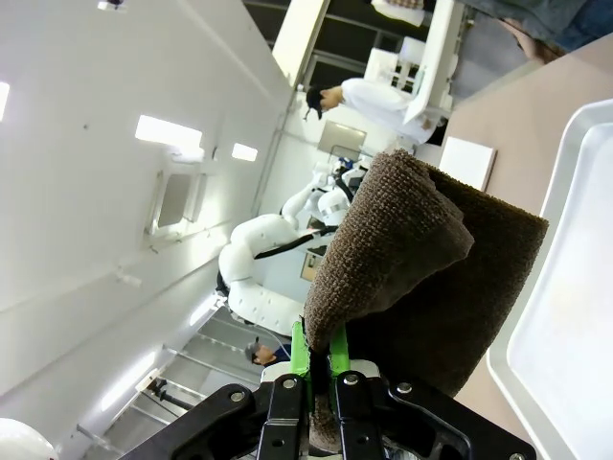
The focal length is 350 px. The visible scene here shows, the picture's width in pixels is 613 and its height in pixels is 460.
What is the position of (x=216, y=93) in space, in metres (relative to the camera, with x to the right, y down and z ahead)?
(-0.902, -1.449, 3.259)

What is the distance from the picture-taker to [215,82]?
3139mm

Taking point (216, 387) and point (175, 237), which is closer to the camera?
point (175, 237)

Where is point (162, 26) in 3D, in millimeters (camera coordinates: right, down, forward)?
(-1027, -1504, 2035)

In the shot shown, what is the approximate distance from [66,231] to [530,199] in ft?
7.510

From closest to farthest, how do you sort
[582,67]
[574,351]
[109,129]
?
[574,351], [582,67], [109,129]

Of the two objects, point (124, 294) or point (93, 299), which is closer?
point (93, 299)

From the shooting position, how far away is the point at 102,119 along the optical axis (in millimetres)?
1861

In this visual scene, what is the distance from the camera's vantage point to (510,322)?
39.5cm

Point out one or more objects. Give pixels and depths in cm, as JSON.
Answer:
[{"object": "cloth", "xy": [421, 260], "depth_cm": 11.7}]

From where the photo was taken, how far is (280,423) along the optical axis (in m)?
0.084

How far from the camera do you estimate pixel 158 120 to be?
2482 millimetres

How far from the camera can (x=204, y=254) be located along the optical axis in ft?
13.941

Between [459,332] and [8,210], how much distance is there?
6.509 ft

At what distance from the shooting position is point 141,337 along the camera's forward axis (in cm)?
311.8

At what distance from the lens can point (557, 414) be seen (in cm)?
25.4

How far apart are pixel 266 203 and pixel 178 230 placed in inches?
107.52

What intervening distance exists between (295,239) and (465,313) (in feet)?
3.339
